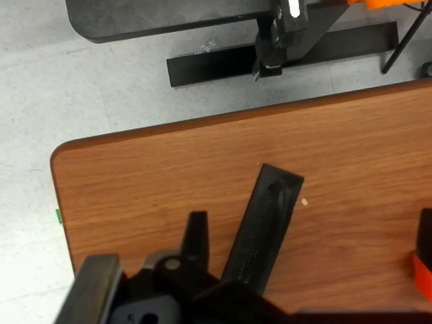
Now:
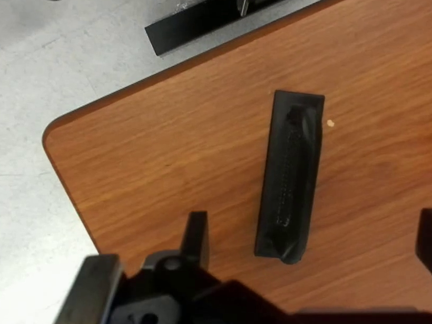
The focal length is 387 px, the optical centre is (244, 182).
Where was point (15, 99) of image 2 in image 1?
[27, 94]
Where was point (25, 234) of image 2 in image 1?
out of view
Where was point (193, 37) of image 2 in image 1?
[208, 79]
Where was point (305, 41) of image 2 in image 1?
[298, 129]
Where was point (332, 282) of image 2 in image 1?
out of view
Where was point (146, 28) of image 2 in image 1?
[168, 60]
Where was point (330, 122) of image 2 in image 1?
[304, 201]
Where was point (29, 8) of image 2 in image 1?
[65, 17]
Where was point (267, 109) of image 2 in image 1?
[253, 178]
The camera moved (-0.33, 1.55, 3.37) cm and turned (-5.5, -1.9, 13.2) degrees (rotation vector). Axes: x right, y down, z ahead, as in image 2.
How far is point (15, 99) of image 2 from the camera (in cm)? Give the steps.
Same point in image 1: (27, 94)
Lens distortion: small
Without the rotation = (27, 94) rotated by (5.5, 1.9, -13.2) degrees = (21, 108)
Disparity in y = 108 − 99 = 9 px, too small to triangulate
Estimated depth ≈ 94.9 cm
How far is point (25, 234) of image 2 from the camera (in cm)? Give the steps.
Same point in image 1: out of view, so can't triangulate
Estimated depth ≈ 102.0 cm
